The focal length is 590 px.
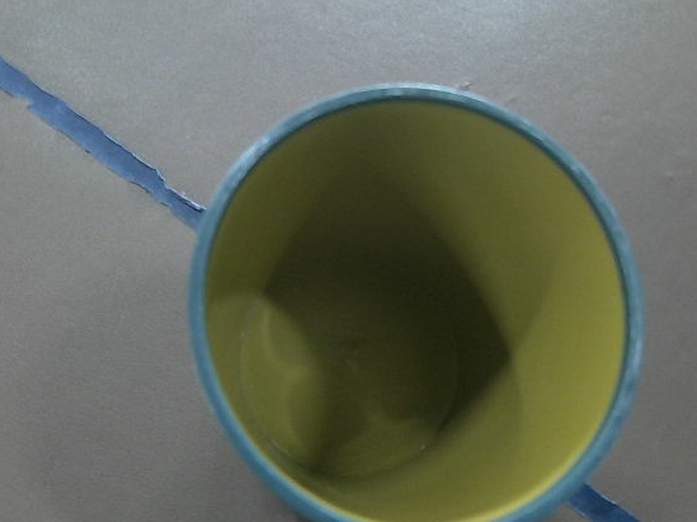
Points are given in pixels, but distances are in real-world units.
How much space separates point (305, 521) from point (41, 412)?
85mm

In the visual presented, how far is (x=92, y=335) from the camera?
0.610 feet

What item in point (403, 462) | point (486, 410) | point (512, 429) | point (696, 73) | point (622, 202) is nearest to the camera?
point (512, 429)

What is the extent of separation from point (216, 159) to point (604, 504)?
6.93 inches

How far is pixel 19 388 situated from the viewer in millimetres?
178

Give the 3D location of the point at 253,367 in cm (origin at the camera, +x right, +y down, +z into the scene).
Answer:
(-3.0, 3.4, 18.7)

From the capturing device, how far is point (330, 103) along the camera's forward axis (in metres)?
0.111

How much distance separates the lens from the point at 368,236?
0.177 metres

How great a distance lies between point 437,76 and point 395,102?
0.419ft

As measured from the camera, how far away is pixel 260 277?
0.591 feet

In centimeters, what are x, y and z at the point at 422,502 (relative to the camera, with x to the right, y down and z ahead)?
(1.6, 5.1, 12.5)

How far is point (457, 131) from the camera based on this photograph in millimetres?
124

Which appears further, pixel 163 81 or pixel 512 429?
pixel 163 81

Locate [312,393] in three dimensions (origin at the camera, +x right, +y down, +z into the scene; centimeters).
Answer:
(-1.1, 4.2, 18.6)

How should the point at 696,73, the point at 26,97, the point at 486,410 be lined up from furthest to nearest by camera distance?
1. the point at 696,73
2. the point at 26,97
3. the point at 486,410

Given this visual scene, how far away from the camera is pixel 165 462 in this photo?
17.7 cm

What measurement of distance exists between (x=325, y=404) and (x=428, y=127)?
0.098 metres

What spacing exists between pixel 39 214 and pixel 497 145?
0.495 feet

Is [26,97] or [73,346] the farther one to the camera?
[26,97]

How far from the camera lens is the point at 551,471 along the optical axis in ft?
0.346

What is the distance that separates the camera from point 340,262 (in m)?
0.193

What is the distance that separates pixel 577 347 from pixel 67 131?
178 millimetres

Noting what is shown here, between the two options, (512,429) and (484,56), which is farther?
(484,56)
